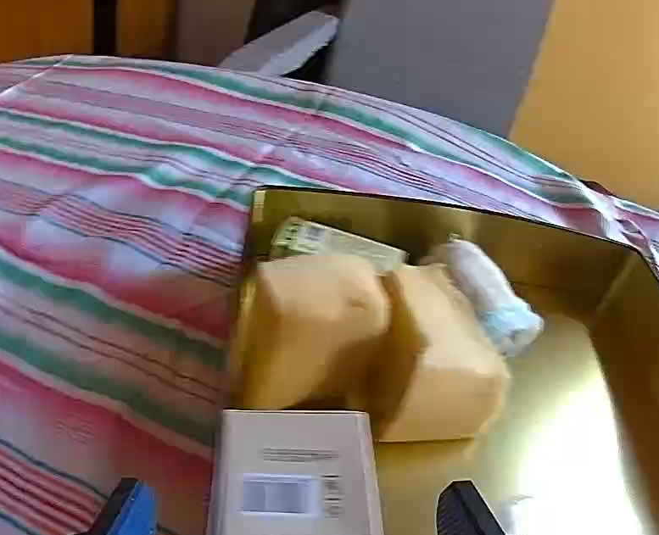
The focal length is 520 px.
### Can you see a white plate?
No

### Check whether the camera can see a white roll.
Yes

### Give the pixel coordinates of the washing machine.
This image doesn't seem to have a washing machine in it.

